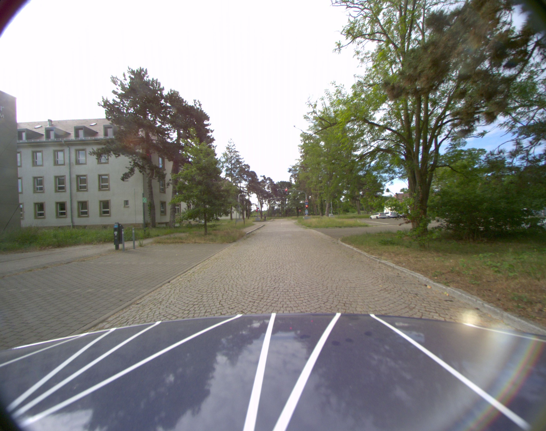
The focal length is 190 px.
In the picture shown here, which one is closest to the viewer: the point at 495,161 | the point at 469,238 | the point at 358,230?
the point at 495,161

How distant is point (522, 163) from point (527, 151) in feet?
1.78

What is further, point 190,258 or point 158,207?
point 158,207

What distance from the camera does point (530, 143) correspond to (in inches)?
231

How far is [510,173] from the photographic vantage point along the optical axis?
6525 millimetres

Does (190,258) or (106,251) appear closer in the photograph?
(190,258)

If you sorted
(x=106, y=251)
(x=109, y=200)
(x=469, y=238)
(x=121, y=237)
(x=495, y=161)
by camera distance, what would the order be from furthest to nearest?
(x=109, y=200) > (x=106, y=251) > (x=121, y=237) > (x=469, y=238) > (x=495, y=161)

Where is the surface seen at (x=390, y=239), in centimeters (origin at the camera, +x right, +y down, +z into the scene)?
(606, 116, 1003)

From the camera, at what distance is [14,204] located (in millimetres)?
12935

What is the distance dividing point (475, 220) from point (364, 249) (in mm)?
4405

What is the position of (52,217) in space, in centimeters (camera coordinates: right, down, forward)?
(-2961, -3, 2557)

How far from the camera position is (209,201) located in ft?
45.3

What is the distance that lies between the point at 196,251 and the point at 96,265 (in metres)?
3.79

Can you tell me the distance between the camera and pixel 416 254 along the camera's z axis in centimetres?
666

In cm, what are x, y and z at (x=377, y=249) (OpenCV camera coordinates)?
(416, 129, 768)

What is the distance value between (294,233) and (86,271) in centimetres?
1345

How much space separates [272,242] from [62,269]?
8928 millimetres

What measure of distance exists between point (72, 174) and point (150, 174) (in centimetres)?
1300

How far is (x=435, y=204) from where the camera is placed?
850 cm

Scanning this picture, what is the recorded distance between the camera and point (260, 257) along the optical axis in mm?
7758

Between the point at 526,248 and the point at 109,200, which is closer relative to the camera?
the point at 526,248

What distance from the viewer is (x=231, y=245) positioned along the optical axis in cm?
1196

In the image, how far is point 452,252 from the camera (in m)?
6.71
